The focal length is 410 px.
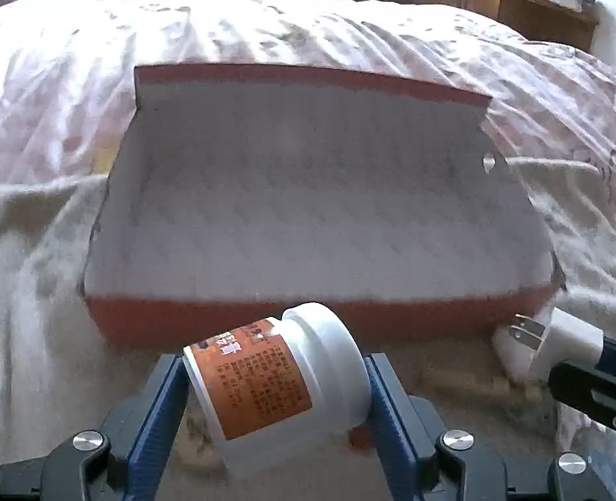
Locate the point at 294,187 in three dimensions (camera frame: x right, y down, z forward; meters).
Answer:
(-0.010, -0.049, 0.311)

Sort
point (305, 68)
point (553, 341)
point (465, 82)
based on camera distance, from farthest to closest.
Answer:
point (465, 82)
point (305, 68)
point (553, 341)

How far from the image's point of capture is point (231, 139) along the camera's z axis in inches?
11.61

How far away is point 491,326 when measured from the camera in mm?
241

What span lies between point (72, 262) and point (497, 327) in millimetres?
283

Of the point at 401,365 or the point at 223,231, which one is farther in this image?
the point at 223,231

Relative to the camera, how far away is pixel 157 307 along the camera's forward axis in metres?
0.176

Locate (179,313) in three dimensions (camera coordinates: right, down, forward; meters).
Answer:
(-0.059, 0.029, 0.178)

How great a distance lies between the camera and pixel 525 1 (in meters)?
1.804

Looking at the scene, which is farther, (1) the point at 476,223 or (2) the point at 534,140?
(2) the point at 534,140

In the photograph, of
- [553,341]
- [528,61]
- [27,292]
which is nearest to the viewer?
[553,341]

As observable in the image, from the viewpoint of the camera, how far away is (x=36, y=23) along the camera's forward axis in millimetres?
622

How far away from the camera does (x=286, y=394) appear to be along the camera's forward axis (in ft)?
0.306

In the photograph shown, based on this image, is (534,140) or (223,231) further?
(534,140)

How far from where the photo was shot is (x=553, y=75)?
602mm

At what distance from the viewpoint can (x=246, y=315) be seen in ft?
0.593

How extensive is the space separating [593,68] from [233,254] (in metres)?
1.006

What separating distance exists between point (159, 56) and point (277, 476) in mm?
490

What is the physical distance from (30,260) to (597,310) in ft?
1.433

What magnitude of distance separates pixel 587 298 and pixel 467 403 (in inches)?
6.31

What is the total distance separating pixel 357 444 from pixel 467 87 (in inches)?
18.66

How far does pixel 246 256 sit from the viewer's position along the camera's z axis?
260 mm

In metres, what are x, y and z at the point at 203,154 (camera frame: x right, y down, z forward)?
(-0.080, -0.074, 0.299)
